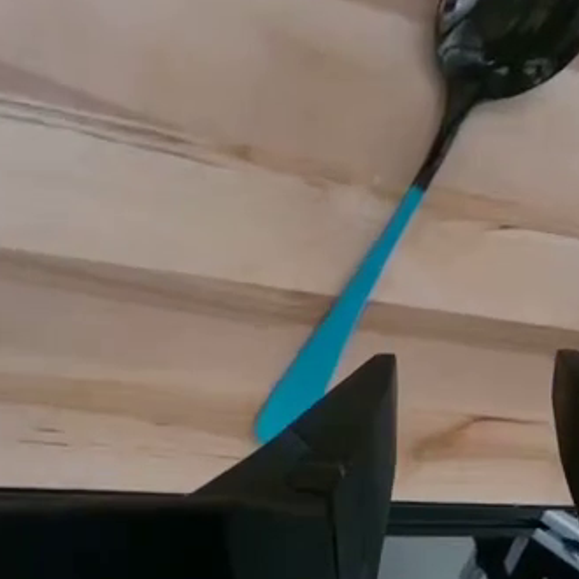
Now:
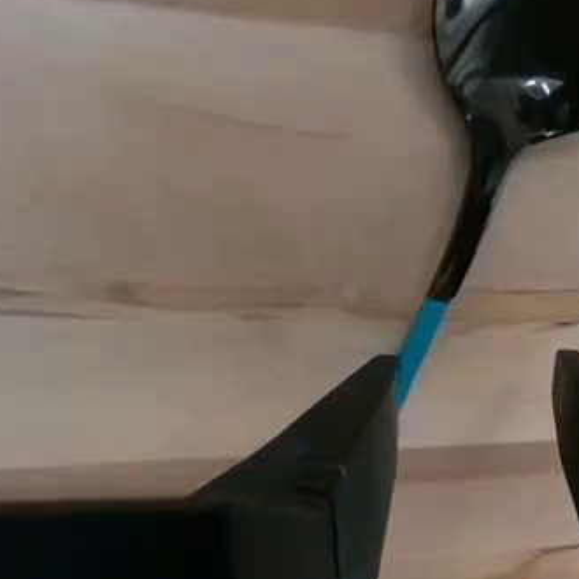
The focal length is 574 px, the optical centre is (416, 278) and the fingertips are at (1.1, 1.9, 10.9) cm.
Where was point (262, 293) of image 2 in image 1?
[321, 168]
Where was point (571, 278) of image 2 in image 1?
[506, 193]
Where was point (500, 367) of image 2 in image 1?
[459, 251]
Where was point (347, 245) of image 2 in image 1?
[369, 145]
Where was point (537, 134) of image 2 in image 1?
[485, 95]
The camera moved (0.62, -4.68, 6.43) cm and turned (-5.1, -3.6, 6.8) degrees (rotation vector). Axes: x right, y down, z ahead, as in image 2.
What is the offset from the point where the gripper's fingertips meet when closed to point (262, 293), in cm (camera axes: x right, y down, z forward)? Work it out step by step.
In image 1: (321, 168)
Lens distortion: small
Without the rotation = (321, 168) rotated by (5.1, 3.6, -6.8) degrees = (341, 125)
Disparity in y = 125 - 293 = -168 px
Pixels from centre = 125 - 278 = -153 px
Depth = (focal length * move down - pixels from centre * move ahead) / disparity = (574 * (-4.68) - (-153) * 6.43) / (-168) = (-2686.32 - (-983.79)) / (-168) = -1702.53 / (-168) = 10.1 cm
Right of the camera = (x - centre x) * depth / focal length = (262 - 416) * 10.1 / 574 = -2.7 cm
Down from the camera = (y - centre y) * depth / focal length = (293 - 278) * 10.1 / 574 = 0.3 cm
Offset = (right, down, depth) - fingertips = (-2.7, 0.3, 10.1) - (1.1, 1.9, 10.9) = (-3.8, -1.6, -0.8) cm
Between the fingers? maybe
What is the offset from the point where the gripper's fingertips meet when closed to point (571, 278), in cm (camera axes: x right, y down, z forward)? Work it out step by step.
In image 1: (506, 193)
Lens distortion: small
Without the rotation = (506, 193) rotated by (5.1, 3.6, -6.8) degrees = (531, 126)
Disparity in y = 126 - 278 = -152 px
Pixels from centre = 126 - 278 = -152 px
Depth = (focal length * move down - pixels from centre * move ahead) / disparity = (574 * (-4.68) - (-152) * 6.43) / (-152) = (-2686.32 - (-977.36)) / (-152) = -1708.96 / (-152) = 11.2 cm
Right of the camera = (x - centre x) * depth / focal length = (571 - 416) * 11.2 / 574 = 3.0 cm
Down from the camera = (y - centre y) * depth / focal length = (278 - 278) * 11.2 / 574 = 0.0 cm
Offset = (right, down, depth) - fingertips = (3.0, 0.0, 11.2) - (1.1, 1.9, 10.9) = (1.9, -1.9, 0.3) cm
Between the fingers? maybe
